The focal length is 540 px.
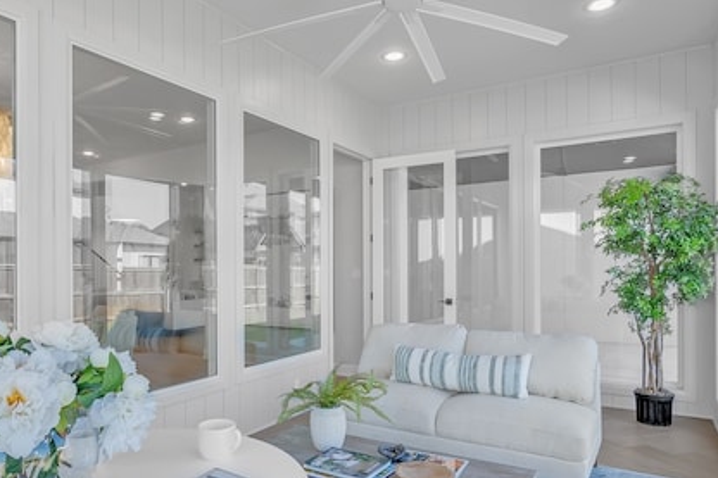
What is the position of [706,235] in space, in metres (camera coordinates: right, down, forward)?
(2.41, -0.01, 4.09)

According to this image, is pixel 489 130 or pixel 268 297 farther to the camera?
pixel 489 130

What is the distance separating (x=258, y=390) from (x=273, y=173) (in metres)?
1.68

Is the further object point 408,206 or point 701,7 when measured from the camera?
point 408,206

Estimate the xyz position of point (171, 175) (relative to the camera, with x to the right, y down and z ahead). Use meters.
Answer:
(-1.18, -0.40, 3.33)

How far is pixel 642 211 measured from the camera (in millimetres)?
4255

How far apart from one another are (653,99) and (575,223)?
1148 mm

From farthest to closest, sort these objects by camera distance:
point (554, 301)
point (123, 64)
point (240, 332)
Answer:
point (554, 301) > point (240, 332) > point (123, 64)

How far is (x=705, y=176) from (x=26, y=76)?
4771mm

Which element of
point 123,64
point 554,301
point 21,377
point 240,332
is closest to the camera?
point 21,377

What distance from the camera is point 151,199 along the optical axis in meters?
3.18

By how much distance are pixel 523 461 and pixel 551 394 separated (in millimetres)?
485

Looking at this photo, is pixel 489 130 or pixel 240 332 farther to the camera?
pixel 489 130

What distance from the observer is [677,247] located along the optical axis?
13.4ft

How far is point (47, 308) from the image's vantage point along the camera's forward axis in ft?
8.14

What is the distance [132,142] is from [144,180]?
23 centimetres

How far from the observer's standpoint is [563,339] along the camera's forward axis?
3.27m

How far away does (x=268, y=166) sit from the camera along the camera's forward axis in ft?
13.9

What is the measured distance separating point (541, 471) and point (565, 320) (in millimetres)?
2560

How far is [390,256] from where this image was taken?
18.4ft

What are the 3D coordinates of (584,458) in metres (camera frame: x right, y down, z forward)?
(1.05, 1.04, 2.64)

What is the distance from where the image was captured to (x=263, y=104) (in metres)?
4.13

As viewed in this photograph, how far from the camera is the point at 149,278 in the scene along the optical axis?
10.3ft
